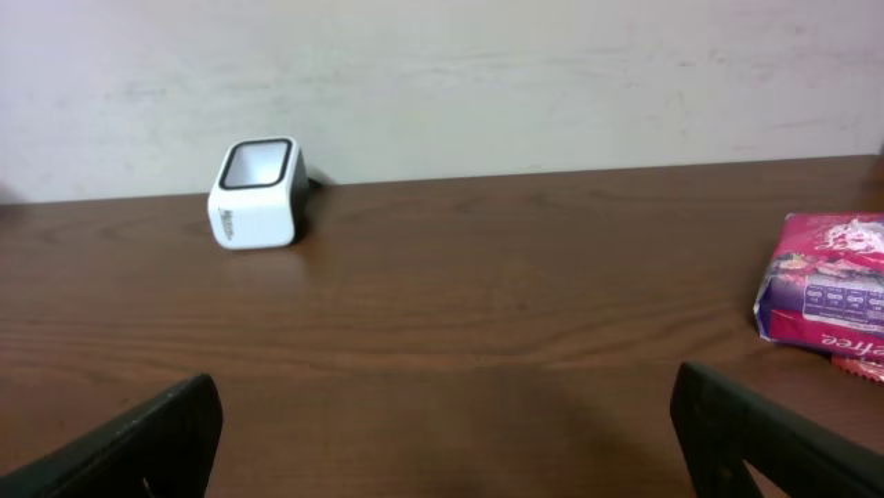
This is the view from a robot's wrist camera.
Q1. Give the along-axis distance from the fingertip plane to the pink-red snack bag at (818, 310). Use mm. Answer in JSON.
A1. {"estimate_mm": 179}

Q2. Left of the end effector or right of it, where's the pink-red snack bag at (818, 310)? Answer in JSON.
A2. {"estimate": "right"}

